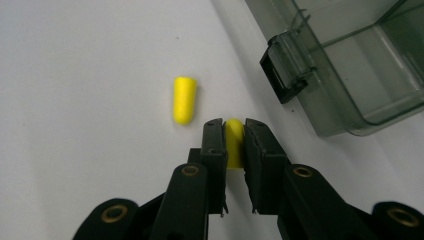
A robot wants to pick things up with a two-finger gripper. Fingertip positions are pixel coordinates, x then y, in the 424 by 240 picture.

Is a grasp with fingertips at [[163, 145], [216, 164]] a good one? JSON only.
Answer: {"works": false, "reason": "misses"}

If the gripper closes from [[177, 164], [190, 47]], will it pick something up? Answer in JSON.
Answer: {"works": true}

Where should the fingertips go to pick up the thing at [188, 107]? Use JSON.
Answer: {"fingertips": [[155, 99], [215, 105]]}

